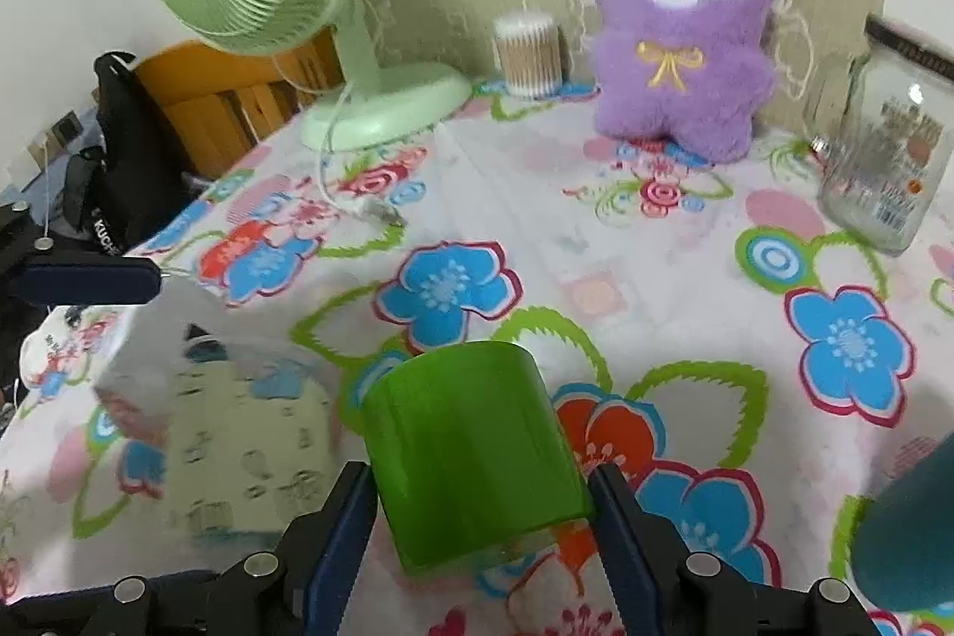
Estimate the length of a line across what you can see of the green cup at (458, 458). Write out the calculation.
True span ≈ 4.6 cm
Opposite edges: (377, 486), (560, 425)
Span in the image = √((560 − 377)² + (486 − 425)²) = 193 px
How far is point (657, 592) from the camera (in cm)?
7.0
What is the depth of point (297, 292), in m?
0.266
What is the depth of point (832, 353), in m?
0.183
